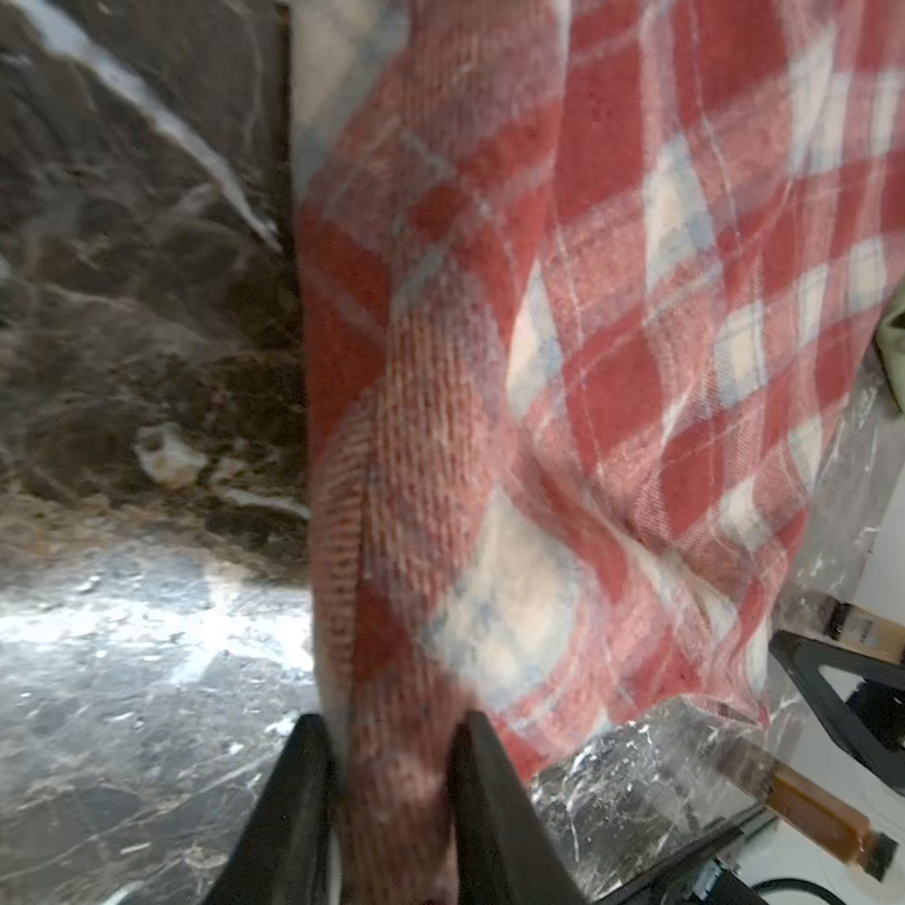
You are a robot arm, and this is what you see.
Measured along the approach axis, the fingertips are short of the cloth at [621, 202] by 126 millimetres.
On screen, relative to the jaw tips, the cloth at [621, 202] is higher.
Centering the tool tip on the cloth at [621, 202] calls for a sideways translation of 80 millimetres to the right.
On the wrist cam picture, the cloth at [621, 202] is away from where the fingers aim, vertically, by 81 millimetres up.
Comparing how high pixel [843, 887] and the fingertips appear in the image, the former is lower.
